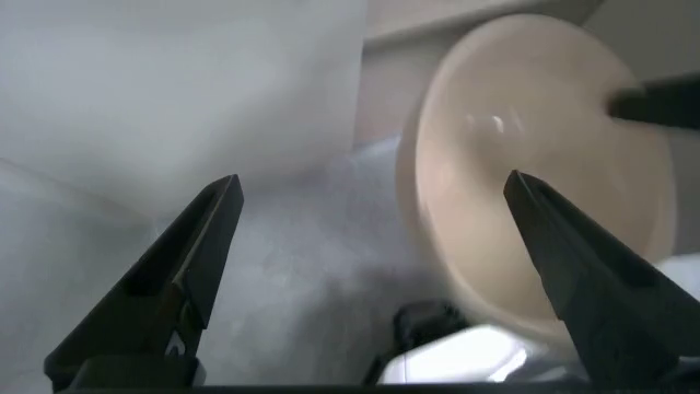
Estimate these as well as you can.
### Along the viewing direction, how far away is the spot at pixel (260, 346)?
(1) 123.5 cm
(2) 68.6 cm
2

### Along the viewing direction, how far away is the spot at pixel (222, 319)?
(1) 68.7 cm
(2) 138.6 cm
1

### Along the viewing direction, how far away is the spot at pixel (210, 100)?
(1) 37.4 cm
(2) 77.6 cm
1

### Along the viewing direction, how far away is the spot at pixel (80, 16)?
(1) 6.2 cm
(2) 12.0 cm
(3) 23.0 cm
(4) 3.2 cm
3

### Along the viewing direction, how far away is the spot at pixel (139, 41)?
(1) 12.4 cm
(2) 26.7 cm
2

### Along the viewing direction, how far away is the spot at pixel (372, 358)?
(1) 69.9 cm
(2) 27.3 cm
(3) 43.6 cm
1

